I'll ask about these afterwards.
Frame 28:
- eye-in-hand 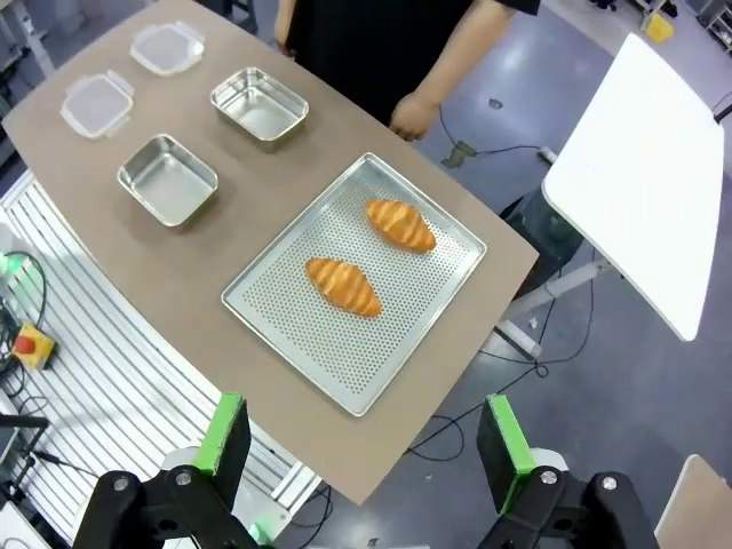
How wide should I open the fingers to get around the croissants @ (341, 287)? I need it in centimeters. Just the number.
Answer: 7.3
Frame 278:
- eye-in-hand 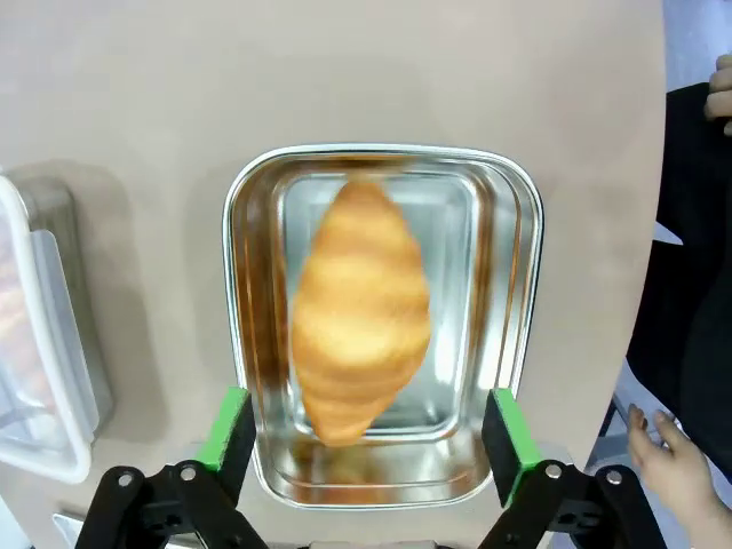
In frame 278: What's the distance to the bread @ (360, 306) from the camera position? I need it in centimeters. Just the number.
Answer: 17.0
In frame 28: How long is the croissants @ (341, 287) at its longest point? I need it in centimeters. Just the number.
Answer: 13.0
